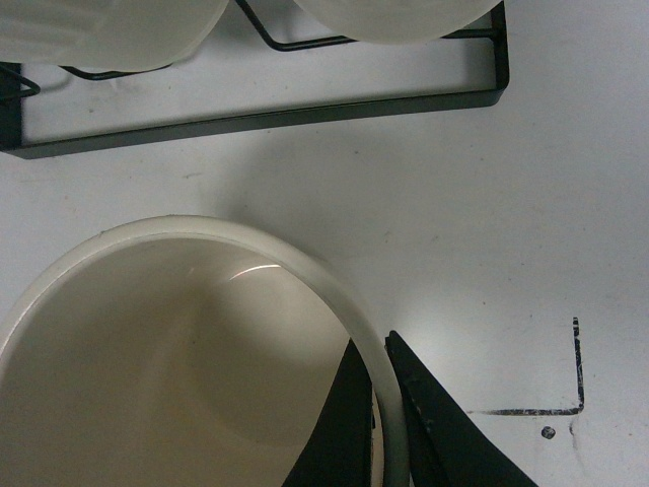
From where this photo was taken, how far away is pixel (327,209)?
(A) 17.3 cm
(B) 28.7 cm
A
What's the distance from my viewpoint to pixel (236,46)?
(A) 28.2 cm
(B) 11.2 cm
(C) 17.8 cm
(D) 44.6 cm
C
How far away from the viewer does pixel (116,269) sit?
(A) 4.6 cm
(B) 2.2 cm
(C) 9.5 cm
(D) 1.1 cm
C
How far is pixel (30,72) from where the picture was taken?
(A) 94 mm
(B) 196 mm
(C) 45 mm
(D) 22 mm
B
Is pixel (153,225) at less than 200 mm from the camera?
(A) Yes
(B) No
A
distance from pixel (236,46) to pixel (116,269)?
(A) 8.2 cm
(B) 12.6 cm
B
